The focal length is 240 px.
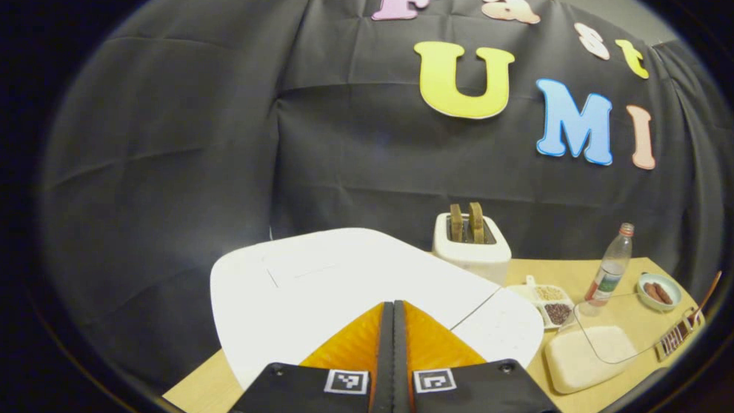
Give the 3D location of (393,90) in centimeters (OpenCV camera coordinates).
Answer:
(8.4, -45.2, 72.0)

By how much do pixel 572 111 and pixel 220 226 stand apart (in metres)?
1.314

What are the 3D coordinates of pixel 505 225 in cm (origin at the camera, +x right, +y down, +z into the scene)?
(46.2, 7.6, 69.3)

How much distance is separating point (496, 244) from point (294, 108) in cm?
88.9

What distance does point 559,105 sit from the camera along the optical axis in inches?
21.08

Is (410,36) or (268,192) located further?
(268,192)

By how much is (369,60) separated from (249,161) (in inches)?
24.57

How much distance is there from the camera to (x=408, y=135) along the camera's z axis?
733 millimetres

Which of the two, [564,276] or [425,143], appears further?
[425,143]

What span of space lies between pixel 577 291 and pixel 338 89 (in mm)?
1074

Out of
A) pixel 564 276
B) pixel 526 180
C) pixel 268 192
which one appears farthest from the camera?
pixel 268 192

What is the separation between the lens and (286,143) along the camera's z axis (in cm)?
88.1

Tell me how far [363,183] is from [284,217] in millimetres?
381

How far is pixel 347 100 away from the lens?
2.550ft

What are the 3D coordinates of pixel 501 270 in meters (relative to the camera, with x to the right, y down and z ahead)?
(0.216, 0.121, 0.326)

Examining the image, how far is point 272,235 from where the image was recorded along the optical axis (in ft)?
3.219

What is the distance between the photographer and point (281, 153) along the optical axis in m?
0.894

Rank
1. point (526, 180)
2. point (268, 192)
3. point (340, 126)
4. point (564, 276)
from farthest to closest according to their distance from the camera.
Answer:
point (268, 192), point (340, 126), point (526, 180), point (564, 276)

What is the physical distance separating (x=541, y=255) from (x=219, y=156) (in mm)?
1198

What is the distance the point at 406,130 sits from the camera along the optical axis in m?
0.732

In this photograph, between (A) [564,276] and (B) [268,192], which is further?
(B) [268,192]

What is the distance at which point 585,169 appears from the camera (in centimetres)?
54.8

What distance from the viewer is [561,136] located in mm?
565
